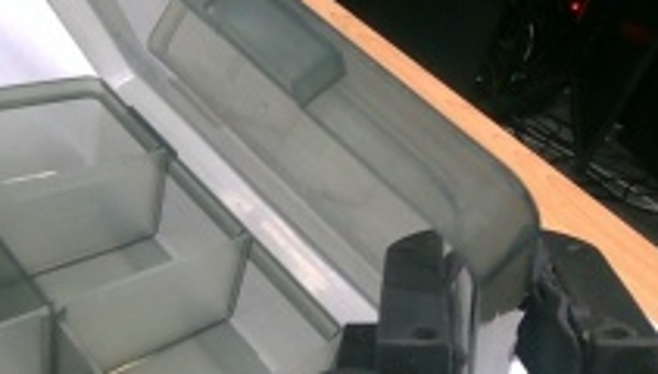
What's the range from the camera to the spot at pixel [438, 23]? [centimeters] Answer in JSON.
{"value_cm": 149.9}
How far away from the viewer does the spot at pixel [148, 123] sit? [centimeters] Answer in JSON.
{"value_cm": 25.8}
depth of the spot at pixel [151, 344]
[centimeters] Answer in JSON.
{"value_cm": 22.9}
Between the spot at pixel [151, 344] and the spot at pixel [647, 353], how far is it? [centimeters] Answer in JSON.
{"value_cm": 18.8}
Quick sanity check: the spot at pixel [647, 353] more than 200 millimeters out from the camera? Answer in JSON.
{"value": false}
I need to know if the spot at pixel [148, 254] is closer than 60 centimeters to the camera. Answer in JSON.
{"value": true}
